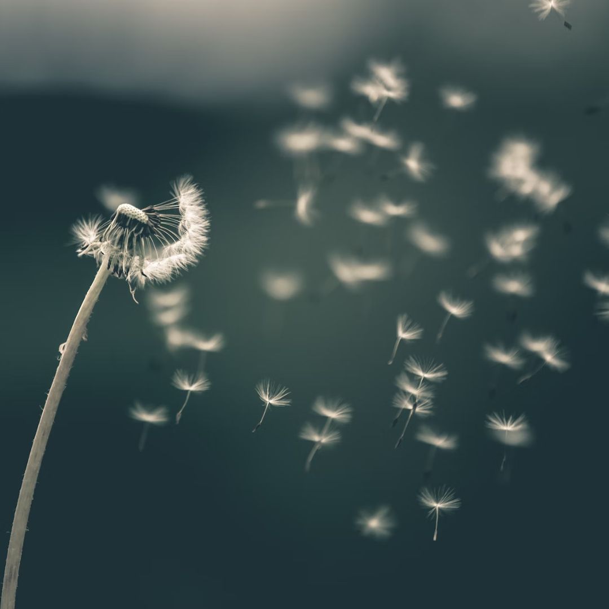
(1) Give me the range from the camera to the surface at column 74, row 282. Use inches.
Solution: 12.9 in.
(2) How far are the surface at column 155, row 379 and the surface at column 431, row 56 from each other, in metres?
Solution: 0.136 m.
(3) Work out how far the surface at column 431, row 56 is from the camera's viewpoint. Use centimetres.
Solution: 33.6 cm.
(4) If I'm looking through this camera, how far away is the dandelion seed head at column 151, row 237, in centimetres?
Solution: 30.7 cm.
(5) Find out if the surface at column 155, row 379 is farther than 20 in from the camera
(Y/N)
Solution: N.
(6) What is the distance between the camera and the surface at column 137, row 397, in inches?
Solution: 12.9 in.
